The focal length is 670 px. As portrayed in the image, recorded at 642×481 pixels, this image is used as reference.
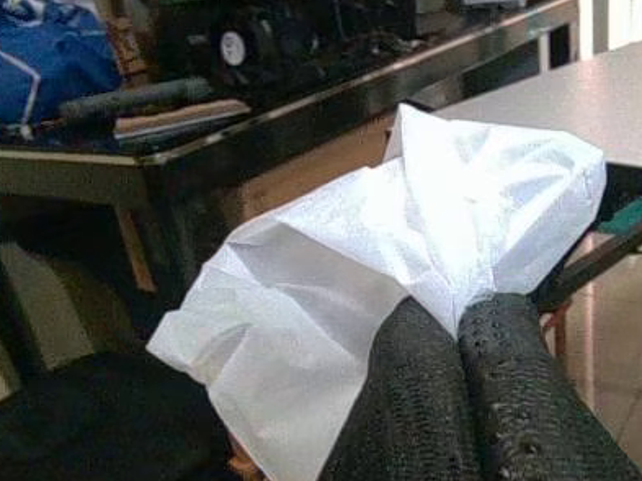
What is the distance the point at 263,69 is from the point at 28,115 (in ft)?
1.11

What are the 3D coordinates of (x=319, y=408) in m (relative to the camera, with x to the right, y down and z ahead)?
(0.000, 0.029, 0.115)

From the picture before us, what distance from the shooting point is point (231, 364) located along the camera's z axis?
0.13m

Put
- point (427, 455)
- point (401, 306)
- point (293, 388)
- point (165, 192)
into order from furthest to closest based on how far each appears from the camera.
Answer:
point (165, 192)
point (293, 388)
point (401, 306)
point (427, 455)

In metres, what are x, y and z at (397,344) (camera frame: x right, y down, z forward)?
(0.009, 0.012, 0.077)

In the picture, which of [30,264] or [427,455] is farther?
[30,264]

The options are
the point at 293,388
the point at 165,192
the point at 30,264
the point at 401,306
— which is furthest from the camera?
the point at 30,264

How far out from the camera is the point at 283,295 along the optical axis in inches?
4.69

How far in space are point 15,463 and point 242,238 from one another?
978 mm

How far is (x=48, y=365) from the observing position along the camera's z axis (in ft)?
4.27

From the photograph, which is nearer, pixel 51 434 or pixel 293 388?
pixel 293 388

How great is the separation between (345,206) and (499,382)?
5.4cm

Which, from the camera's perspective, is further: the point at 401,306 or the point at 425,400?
the point at 401,306

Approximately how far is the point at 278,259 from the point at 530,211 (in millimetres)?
45

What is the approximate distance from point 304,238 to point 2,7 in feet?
3.45

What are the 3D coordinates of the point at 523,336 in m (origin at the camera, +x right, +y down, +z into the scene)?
(0.024, 0.011, 0.077)

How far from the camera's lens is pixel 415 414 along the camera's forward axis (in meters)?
0.06

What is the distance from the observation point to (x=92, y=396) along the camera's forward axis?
42.08 inches

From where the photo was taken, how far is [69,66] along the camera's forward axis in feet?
3.32

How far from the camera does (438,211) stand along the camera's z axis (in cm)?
10.3

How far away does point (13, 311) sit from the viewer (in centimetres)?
123.3

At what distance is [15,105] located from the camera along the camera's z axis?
38.94 inches

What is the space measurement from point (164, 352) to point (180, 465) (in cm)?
81.1
